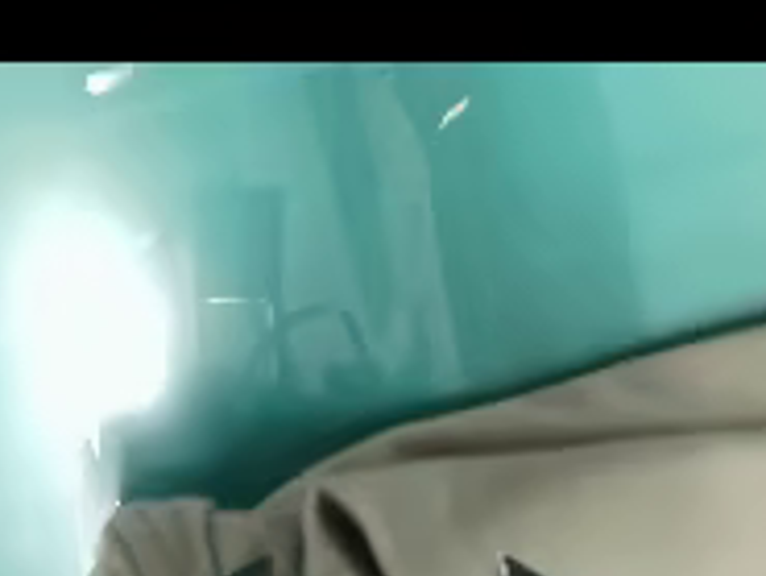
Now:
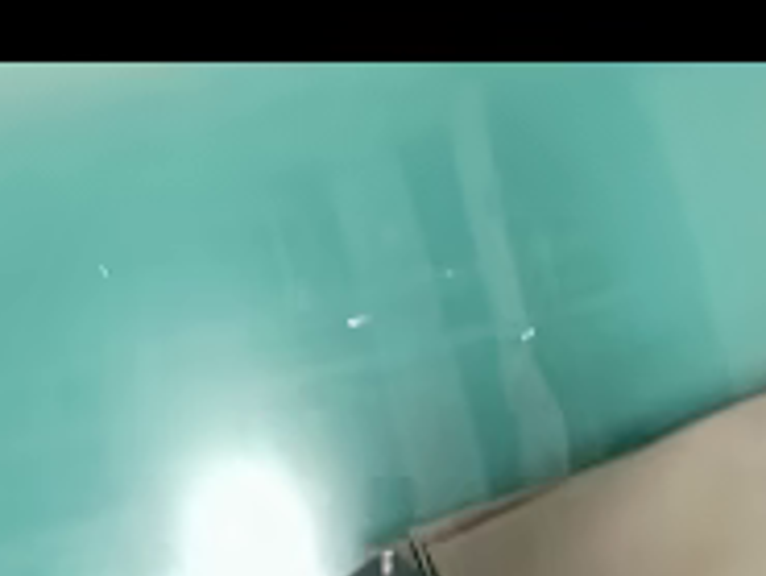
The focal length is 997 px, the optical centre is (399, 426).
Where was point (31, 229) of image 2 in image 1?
out of view
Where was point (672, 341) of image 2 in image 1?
[705, 145]
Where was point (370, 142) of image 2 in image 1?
out of view
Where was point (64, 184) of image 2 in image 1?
out of view
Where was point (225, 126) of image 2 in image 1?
out of view
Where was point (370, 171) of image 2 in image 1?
out of view
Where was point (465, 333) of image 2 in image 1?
[333, 122]
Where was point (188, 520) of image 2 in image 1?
out of view
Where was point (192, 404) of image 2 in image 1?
out of view
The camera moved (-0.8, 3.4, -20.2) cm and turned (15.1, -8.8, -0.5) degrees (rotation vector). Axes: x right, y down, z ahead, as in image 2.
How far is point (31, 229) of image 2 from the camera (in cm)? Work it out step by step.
In image 1: out of view, so can't triangulate
Depth ~ 44.7 cm
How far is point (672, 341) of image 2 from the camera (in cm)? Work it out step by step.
In image 1: (705, 145)
Lens distortion: small
With the camera's turn undone = (705, 145) rotated by (-15.1, 8.8, 0.5) degrees = (868, 410)
Shift in x = 868 - 672 = 196 px
Pixels from centre = 868 - 399 = 469 px
Depth = (focal length * move right - pixels from centre * move ahead) / shift = (997 * (-0.8) - 469 * (-20.2)) / 196 = (-797.6 - (-9473.8)) / 196 = 8676.2 / 196 = 44.3 cm
